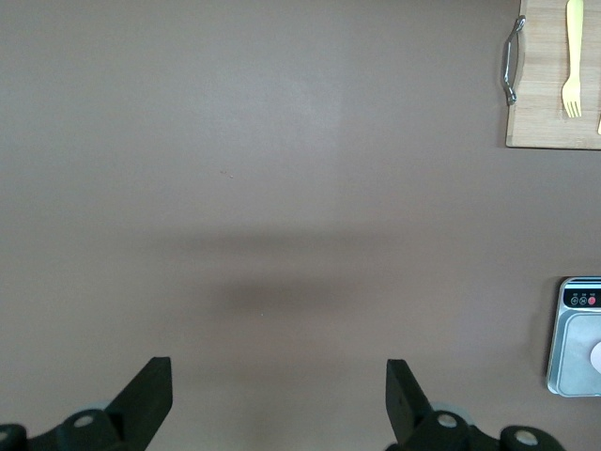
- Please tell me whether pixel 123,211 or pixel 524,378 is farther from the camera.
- pixel 524,378
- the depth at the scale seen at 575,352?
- 57.4 centimeters
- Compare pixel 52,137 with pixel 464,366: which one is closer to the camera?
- pixel 52,137
